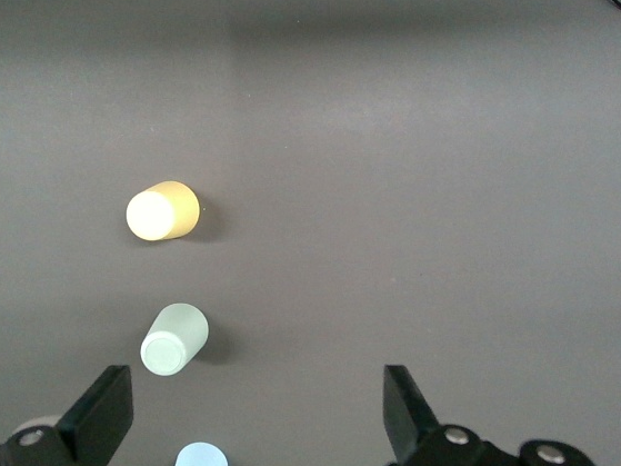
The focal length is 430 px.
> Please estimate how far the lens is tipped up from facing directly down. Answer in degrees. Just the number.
9
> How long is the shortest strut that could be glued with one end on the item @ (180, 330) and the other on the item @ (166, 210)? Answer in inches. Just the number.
4.0
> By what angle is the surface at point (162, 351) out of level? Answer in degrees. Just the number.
1
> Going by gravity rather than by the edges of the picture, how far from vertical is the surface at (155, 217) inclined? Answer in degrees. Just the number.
81
